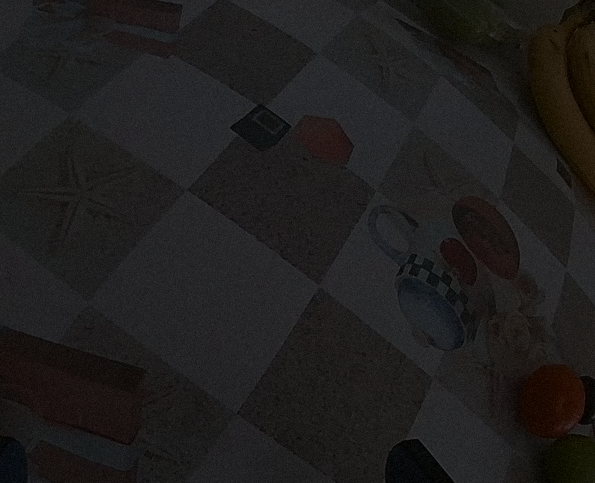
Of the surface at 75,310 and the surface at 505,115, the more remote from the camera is the surface at 505,115.
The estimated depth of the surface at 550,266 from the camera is 24.0 cm.
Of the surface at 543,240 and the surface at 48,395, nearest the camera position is the surface at 48,395.
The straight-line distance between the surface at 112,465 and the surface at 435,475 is 10.3 cm.
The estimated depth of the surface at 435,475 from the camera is 8.7 cm.
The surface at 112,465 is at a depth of 12.1 cm.
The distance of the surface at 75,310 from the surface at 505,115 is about 30.2 cm.
